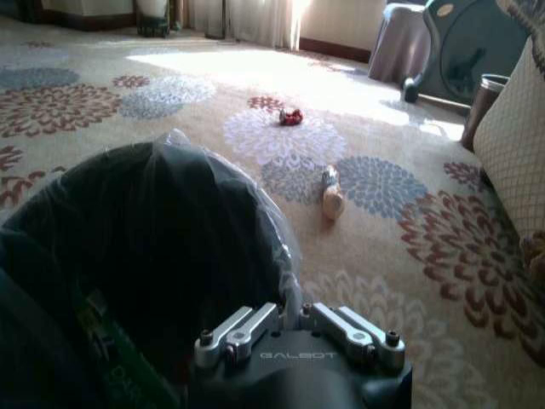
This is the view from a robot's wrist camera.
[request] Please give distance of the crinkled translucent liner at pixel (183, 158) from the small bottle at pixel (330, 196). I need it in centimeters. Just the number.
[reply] 68.8
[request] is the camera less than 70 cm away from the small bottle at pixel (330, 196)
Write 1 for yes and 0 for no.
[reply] 0
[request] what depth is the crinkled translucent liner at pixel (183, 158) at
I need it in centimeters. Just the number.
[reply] 20.2
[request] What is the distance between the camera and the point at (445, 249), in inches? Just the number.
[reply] 31.9
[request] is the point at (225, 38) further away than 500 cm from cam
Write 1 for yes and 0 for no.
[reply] 0
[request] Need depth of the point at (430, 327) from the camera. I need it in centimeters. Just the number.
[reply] 61.2
